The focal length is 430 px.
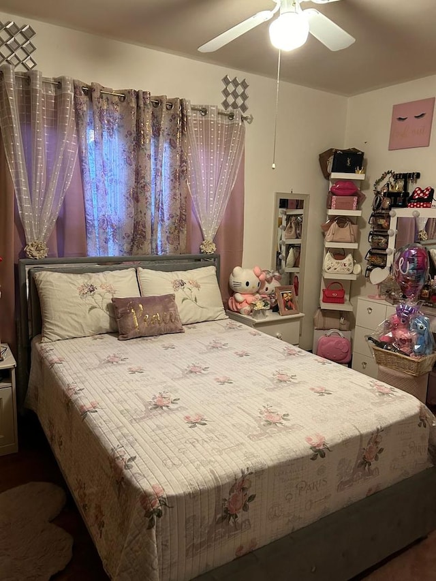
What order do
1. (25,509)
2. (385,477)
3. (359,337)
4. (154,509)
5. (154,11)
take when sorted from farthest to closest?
(359,337) > (154,11) > (25,509) > (385,477) > (154,509)

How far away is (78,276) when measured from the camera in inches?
109

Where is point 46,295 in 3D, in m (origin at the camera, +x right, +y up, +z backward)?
(-1.04, -0.03, -2.63)

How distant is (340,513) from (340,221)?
9.41ft

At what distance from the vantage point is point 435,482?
190cm

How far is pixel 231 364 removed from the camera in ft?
7.51

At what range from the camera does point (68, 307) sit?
265 cm

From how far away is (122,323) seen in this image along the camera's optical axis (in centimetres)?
267

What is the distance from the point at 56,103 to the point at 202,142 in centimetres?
106

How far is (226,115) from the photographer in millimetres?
3406

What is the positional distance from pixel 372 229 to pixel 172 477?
3255 millimetres

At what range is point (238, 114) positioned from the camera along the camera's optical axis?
342 cm

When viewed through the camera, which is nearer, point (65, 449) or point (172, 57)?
point (65, 449)

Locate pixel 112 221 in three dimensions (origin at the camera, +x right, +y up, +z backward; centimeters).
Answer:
(-74, 48, -302)

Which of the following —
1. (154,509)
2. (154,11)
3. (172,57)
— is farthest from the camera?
(172,57)

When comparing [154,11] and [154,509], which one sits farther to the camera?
[154,11]

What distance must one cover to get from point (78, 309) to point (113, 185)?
2.97ft

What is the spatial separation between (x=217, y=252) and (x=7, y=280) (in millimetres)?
1580

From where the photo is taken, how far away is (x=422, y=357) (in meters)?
2.67

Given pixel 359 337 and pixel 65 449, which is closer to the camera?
pixel 65 449

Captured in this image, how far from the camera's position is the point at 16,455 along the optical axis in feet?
8.28

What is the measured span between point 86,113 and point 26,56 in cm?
45

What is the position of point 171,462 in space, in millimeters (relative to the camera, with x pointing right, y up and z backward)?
(-148, -545, -1373)
